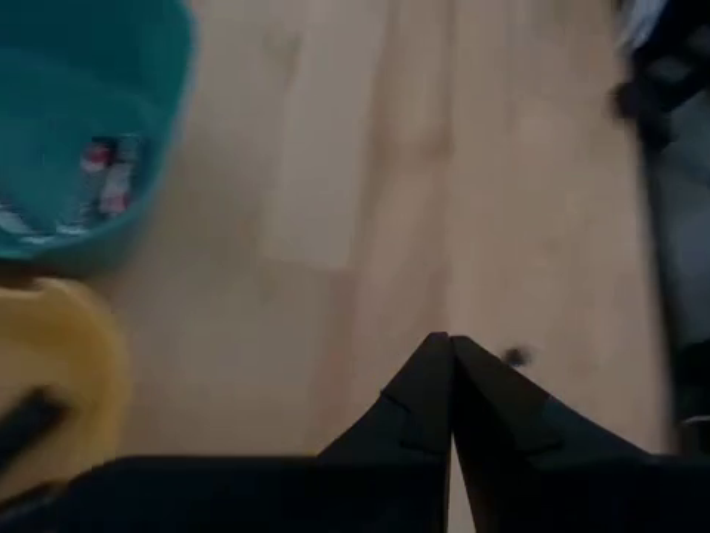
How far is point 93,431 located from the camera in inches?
6.65

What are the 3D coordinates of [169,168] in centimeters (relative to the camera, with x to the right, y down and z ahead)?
(-7.7, -4.1, 21.0)

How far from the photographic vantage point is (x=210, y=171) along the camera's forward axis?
0.22 meters

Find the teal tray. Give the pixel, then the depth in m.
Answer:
[46,120], 0.199 m

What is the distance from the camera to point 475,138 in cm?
27.2

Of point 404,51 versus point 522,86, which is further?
point 522,86

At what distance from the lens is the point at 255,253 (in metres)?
0.21

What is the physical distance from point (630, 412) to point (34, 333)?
0.27m

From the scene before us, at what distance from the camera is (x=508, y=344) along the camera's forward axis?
0.771ft

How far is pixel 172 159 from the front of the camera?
0.696ft

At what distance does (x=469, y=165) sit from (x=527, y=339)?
101 millimetres

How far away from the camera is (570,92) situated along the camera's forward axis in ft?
1.03

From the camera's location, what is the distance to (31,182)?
0.623ft

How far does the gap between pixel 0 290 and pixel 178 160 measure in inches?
3.47

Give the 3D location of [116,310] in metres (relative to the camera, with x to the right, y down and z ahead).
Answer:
(-0.088, 0.016, 0.187)

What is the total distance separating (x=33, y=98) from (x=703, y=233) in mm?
1653

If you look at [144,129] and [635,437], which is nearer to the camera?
[144,129]

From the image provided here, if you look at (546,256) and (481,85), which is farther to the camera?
(481,85)
